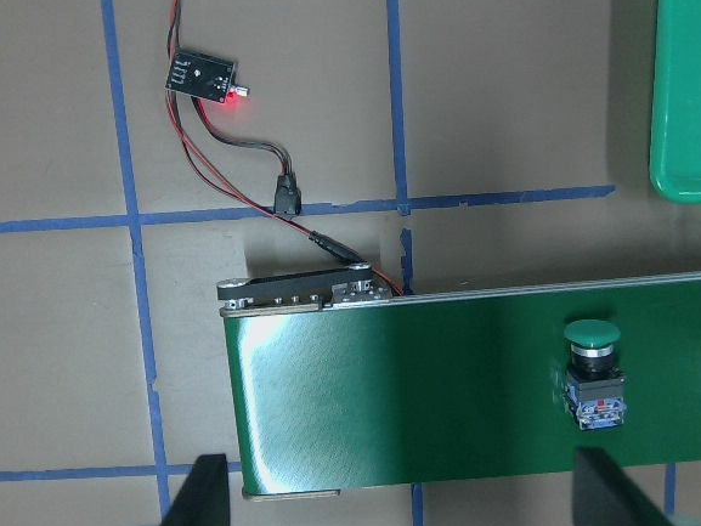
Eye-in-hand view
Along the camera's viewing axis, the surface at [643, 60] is 19in out.
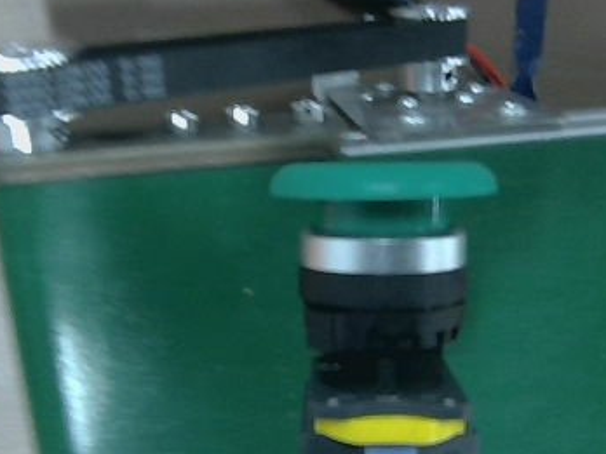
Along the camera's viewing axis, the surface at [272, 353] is 8in out.
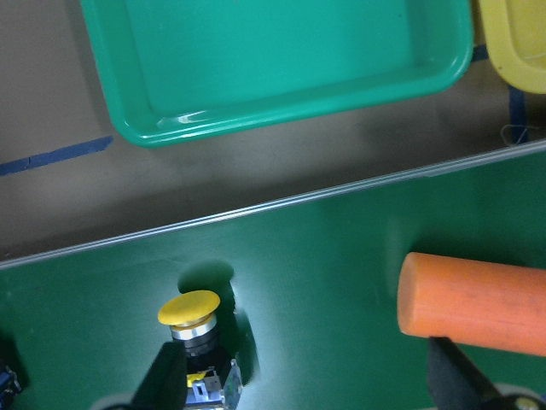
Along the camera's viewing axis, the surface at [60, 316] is 11in out.
